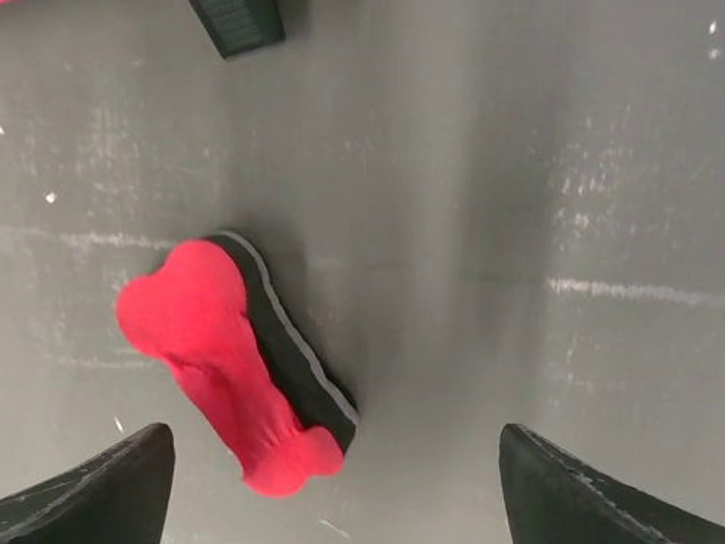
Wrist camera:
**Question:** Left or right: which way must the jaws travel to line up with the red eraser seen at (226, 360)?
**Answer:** Left

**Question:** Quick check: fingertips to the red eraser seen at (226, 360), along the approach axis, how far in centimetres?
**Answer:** 1.6 centimetres

